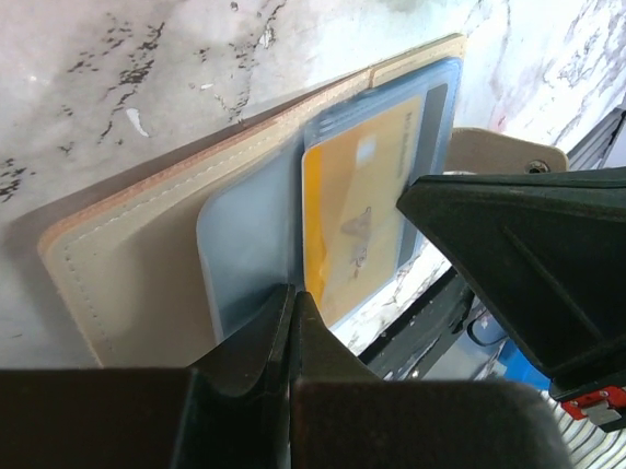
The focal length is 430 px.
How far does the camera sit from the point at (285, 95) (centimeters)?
I'd estimate 11.2 cm.
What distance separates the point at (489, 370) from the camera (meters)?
Close to 0.812 m.
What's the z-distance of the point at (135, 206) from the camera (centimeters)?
That's 8.5 cm.
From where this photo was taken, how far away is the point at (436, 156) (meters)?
Roughly 0.176 m from the viewpoint.
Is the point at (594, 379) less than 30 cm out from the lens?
Yes.
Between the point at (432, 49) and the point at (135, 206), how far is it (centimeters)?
11.7 cm or so.
